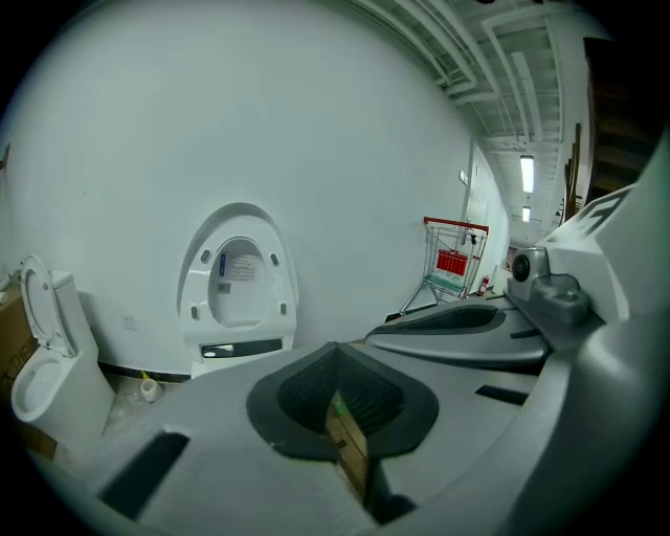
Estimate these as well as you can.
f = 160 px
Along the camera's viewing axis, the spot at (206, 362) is 0.419 meters out.
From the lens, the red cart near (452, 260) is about 1.054 meters away.
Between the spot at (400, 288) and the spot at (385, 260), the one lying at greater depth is the spot at (400, 288).
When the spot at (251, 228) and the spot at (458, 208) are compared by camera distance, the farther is the spot at (458, 208).
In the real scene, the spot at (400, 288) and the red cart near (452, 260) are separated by 0.465 meters, point to point.
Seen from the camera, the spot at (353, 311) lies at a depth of 1.011 meters.
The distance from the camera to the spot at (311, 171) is 0.656 meters.
